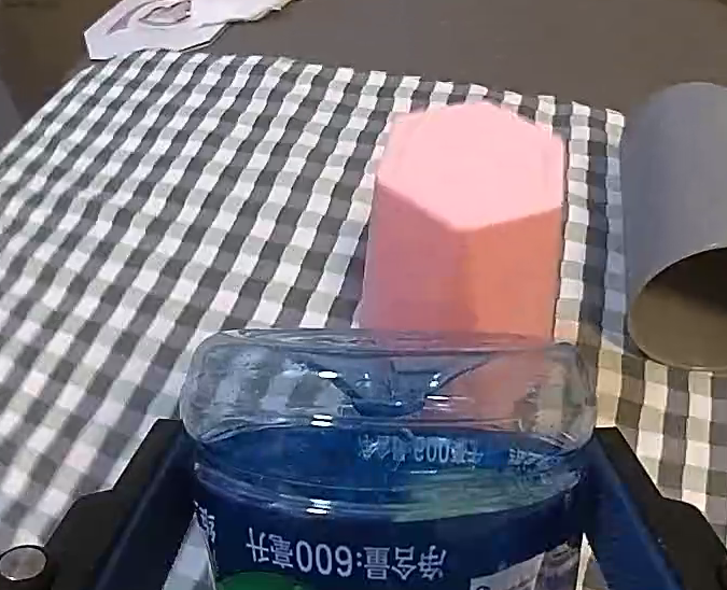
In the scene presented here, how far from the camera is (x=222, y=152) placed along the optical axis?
31.6 cm

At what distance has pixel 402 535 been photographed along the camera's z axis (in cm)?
8.3

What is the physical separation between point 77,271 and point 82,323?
3.0cm

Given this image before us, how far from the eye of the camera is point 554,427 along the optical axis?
9.9 cm

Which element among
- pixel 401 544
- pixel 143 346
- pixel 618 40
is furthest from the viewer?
pixel 618 40

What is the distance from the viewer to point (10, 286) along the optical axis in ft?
0.874

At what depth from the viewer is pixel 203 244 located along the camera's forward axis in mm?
278

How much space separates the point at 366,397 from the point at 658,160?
0.175 metres

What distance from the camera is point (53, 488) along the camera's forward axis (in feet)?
0.682

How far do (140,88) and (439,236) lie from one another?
270mm

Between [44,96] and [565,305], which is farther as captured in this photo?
[44,96]

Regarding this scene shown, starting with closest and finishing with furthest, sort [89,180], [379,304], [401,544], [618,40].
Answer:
[401,544], [379,304], [89,180], [618,40]

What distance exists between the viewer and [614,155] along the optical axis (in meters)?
0.300

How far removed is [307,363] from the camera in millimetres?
103

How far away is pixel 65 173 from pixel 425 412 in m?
0.283

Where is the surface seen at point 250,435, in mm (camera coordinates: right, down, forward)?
(-17, 21, 95)

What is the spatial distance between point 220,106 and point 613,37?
24.14 inches

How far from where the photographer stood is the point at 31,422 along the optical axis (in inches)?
8.85

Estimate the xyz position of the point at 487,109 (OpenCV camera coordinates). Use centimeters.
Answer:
(3.4, -5.2, 17.8)

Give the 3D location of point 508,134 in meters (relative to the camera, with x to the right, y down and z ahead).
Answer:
(0.039, -0.043, 0.171)

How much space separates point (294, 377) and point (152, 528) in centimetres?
3.2

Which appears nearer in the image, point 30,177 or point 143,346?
point 143,346

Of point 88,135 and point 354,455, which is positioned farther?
point 88,135
